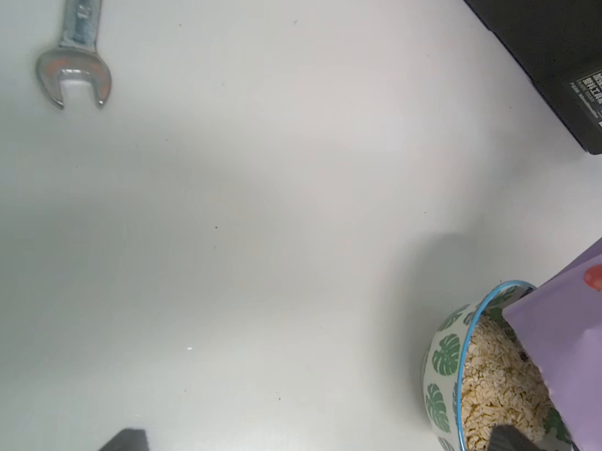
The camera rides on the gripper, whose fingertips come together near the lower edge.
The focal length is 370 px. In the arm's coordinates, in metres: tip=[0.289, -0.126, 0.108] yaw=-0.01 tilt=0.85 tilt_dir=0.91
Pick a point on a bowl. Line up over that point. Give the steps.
Bowl: at (439, 361)
Where the gripper would land: (202, 378)
Gap right in the image ≈ 0.122 m
Gap up in the image ≈ 0.001 m
Image right, in the arm's axes = (cos(yaw), sin(yaw)) = (cos(-0.01), sin(-0.01)) = (1.000, -0.010)
Image up, in the arm's axes = (-sin(yaw), cos(yaw)) = (0.010, 1.000)
Move = gap right * image right + gap up * image up = 0.122 * (1.000, -0.010) + 0.001 * (0.010, 1.000) = (0.122, 0.000) m
Target = tip + move = (0.289, -0.126) + (0.122, 0.000) = (0.411, -0.126) m
Length of the move = sqrt(0.122^2 + 0.000^2) = 0.122 m
Lined up before moving (within 0.02 m)? 0.122 >= 0.02, so no
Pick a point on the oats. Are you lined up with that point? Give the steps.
Oats: at (497, 389)
Where the gripper would land: (202, 378)
Gap right in the image ≈ 0.171 m
Gap up in the image ≈ -0.019 m
Image right, in the arm's axes = (cos(yaw), sin(yaw)) = (cos(-0.01), sin(-0.01)) = (1.000, -0.010)
Image up, in the arm's axes = (-sin(yaw), cos(yaw)) = (0.010, 1.000)
Move = gap right * image right + gap up * image up = 0.171 * (1.000, -0.010) + (-0.019) * (0.010, 1.000) = (0.171, -0.021) m
Target = tip + move = (0.289, -0.126) + (0.171, -0.021) = (0.460, -0.147) m
Length of the move = sqrt(0.171^2 + (-0.021)^2) = 0.172 m
Lined up (within 0.02 m)? 0.172 >= 0.02, so no
